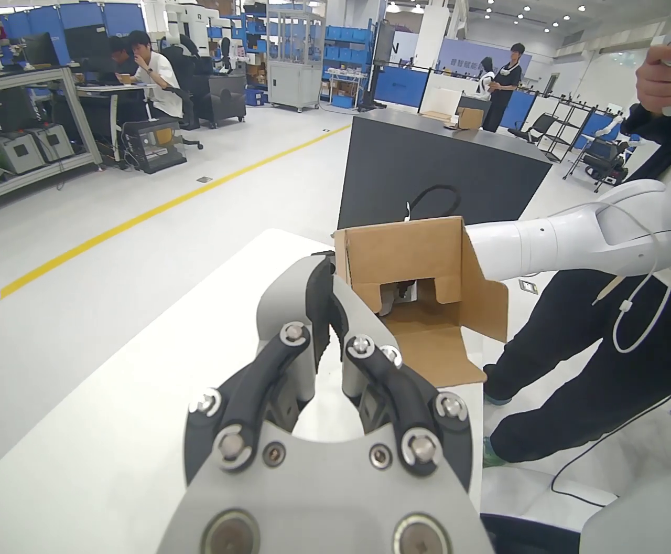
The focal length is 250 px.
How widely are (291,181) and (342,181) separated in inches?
21.78

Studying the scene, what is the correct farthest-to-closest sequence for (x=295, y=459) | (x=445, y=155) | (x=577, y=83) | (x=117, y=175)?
(x=577, y=83), (x=117, y=175), (x=445, y=155), (x=295, y=459)

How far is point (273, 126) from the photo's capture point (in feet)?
13.530

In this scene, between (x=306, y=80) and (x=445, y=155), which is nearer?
(x=445, y=155)

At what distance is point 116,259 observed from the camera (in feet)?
4.893

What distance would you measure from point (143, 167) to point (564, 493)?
11.053ft

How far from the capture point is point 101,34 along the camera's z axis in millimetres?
1787

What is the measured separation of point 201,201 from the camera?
2.095 metres

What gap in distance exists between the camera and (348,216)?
125.0 cm

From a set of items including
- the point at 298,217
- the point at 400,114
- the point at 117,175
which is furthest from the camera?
the point at 117,175

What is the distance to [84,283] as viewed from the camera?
1.335 meters

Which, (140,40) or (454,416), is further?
(140,40)

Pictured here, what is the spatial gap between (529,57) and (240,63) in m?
6.328

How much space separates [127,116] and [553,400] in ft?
11.756

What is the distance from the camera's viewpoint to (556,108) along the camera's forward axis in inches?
182.45

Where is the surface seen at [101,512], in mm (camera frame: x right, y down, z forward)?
(-273, 281, 265)

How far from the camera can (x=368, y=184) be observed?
1.106 metres

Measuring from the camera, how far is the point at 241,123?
4093 mm

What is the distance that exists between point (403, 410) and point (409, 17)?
8082 mm

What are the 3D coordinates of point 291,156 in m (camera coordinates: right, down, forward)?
(-0.439, -1.544, 3.122)

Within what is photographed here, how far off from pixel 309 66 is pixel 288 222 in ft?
15.553

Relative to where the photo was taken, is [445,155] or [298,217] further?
[298,217]

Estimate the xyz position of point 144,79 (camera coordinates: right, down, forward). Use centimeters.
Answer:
(-181.7, -199.2, 231.6)
